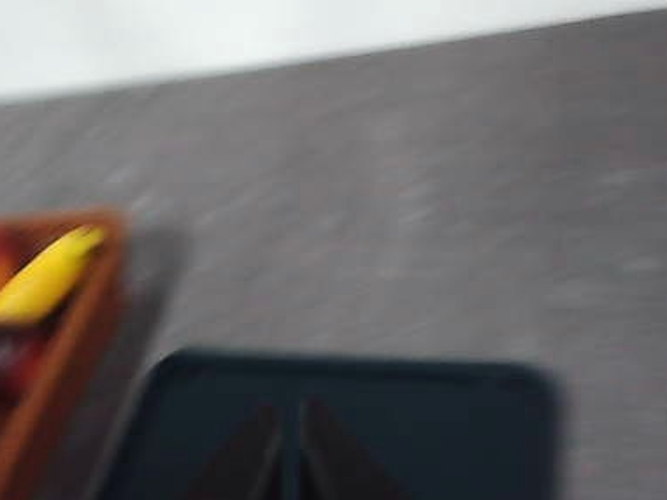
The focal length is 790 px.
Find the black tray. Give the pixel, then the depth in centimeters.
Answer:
[415, 432], 45.6 centimeters

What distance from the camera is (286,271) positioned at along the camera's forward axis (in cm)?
58.2

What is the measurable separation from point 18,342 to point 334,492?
47.1 cm

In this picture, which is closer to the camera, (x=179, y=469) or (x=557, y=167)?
(x=179, y=469)

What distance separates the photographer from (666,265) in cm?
48.7

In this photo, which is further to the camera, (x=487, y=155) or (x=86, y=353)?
(x=487, y=155)

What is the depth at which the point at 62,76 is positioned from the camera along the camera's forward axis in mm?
884

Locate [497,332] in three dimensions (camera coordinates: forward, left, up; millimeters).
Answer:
(489, -99, -50)

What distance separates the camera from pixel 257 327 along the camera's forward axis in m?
0.553

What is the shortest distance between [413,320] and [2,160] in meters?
0.538

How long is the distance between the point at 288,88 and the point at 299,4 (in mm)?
78

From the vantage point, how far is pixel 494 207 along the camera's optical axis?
56.3cm

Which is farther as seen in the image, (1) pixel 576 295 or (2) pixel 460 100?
(2) pixel 460 100

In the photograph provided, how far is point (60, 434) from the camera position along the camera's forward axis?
0.529 metres

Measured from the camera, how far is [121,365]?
567 mm

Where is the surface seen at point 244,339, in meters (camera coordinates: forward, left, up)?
(0.549, 0.062, -0.062)

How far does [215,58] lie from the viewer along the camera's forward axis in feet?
2.676

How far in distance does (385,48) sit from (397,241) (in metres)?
0.260
